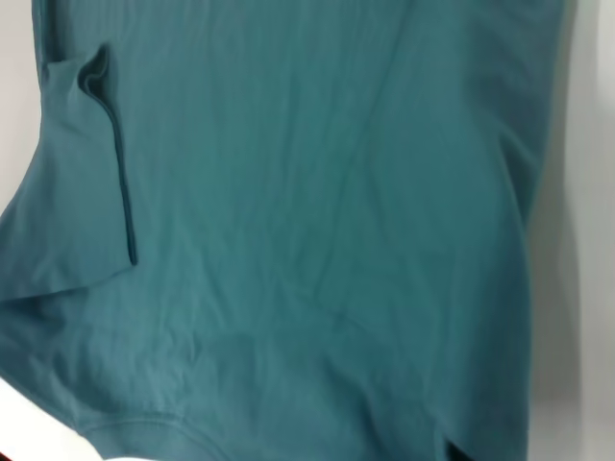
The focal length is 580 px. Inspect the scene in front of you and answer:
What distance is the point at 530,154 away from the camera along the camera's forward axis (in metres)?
0.30

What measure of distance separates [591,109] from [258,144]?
193 millimetres

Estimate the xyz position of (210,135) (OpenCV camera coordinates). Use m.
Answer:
(-0.070, -0.066, 0.400)

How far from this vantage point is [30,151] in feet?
1.85

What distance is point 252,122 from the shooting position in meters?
0.38

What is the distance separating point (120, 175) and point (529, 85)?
0.31m

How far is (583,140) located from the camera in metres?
0.29

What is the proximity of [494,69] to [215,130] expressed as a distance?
7.37 inches

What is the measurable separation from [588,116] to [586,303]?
3.57 inches

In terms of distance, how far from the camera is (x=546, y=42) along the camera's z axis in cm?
29.3

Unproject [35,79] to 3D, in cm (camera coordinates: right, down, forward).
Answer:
(-26.6, -14.7, 56.2)

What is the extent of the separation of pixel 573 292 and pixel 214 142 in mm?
241

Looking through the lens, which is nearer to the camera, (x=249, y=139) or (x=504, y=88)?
(x=504, y=88)

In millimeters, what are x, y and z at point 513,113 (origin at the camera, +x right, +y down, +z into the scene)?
(102, -60, 298)

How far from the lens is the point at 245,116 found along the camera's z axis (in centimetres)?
38.1

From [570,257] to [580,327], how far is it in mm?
34

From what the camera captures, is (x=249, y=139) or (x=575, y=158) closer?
(x=575, y=158)

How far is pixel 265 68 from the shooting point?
1.205ft

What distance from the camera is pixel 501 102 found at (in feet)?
0.98

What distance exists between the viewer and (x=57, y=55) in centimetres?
52.1
